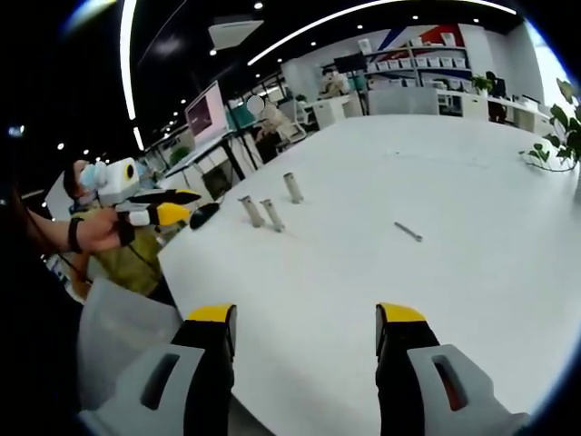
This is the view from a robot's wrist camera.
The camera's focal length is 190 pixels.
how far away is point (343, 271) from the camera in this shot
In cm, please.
Estimated at 23.3 cm.
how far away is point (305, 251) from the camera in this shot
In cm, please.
Estimated at 28.4 cm.
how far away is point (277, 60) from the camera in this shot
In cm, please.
Estimated at 398.8 cm.
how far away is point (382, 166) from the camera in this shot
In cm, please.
Estimated at 41.4 cm.
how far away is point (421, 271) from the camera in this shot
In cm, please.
Estimated at 18.8 cm.
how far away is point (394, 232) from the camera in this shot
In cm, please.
Estimated at 25.1 cm.
